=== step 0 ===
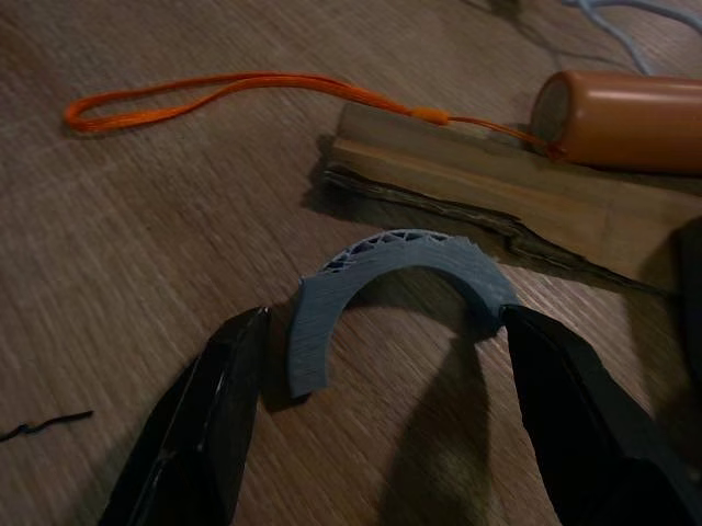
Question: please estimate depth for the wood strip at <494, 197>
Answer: 0.126 m

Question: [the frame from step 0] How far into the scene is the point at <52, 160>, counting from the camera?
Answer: 0.121 m

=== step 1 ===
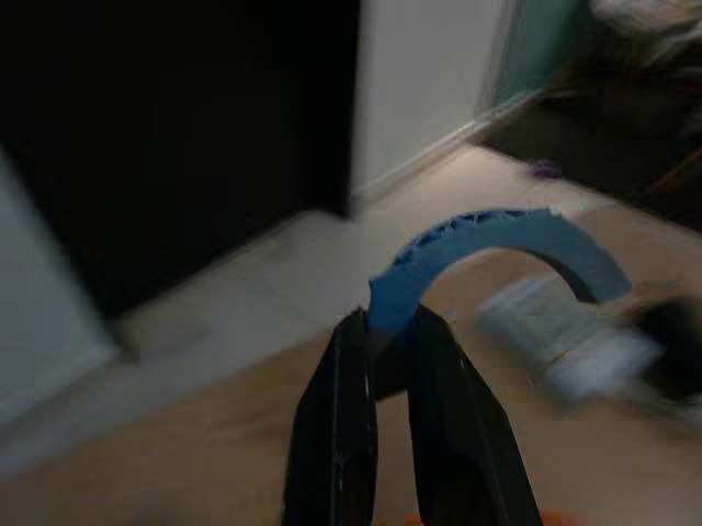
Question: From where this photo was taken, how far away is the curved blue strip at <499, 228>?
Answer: 0.098 m

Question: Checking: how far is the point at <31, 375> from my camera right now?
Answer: 0.857 m

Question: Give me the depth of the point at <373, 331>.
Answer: 0.094 m

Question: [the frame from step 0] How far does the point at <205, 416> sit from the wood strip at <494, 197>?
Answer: 0.095 m

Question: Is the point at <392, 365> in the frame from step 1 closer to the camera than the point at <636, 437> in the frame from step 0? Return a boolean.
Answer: false

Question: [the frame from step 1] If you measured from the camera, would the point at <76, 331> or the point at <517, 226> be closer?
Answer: the point at <517, 226>

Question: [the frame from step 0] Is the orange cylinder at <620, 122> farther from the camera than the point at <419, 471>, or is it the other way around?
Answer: the orange cylinder at <620, 122>

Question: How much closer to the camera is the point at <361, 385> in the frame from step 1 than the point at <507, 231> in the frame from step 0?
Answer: 0.052 m

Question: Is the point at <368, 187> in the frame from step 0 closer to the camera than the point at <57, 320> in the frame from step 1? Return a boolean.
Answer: true

